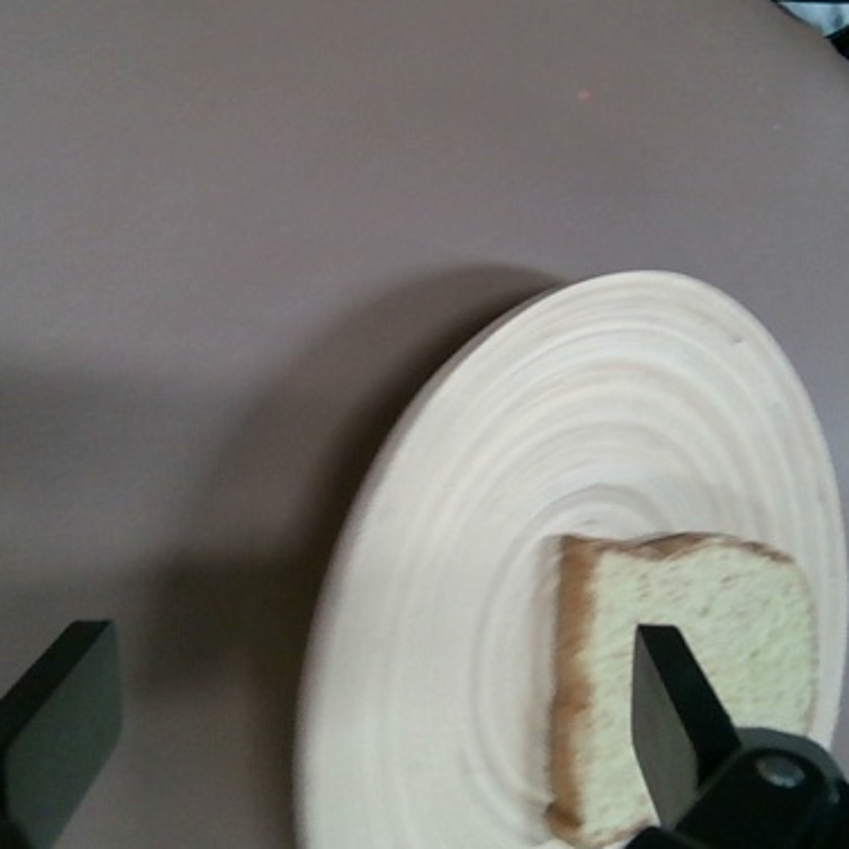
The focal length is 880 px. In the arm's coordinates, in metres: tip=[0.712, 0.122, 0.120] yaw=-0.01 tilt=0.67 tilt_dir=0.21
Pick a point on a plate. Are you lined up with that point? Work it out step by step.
Plate: pixel (627, 408)
Where the gripper would land if lowered straight down: (154, 576)
Gap right in the image ≈ 0.190 m
Gap up in the image ≈ 0.043 m
Image right, in the arm's axes = (cos(yaw), sin(yaw)) = (cos(-0.01), sin(-0.01)) = (1.000, -0.010)
Image up, in the arm's axes = (-sin(yaw), cos(yaw)) = (0.010, 1.000)
Move = gap right × image right + gap up × image up = 0.190 × (1.000, -0.010) + 0.043 × (0.010, 1.000) = (0.190, 0.041) m
Target = tip + move = (0.712, 0.122) + (0.190, 0.041) = (0.902, 0.163) m
Distance to move = √(0.190² + 0.041²) = 0.194 m
Lined up (within 0.02 m)? 0.194 ≥ 0.02, so no
